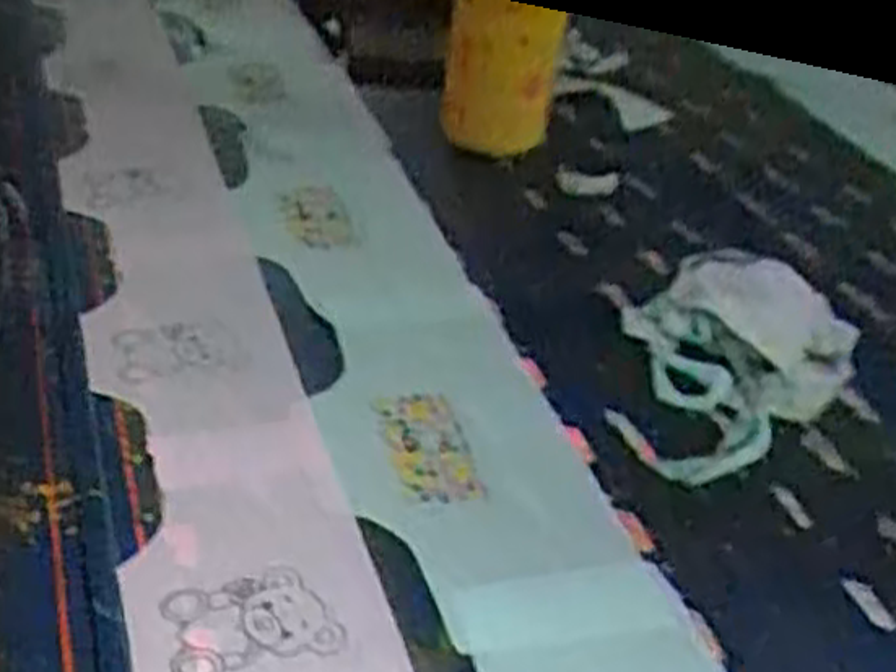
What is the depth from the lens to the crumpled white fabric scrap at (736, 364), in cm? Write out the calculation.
Edges: (626, 442), (816, 289)
Physical size parallel to the image plane: about 16.3 cm
Size in pixels = sqrt((816 - 626)^2 + (442 - 289)^2) = 244 px
Focal length: about 1120 px
Depth = focal length * physical size / size in pixels = 1120 * 16.3 / 244 = 74.8 cm
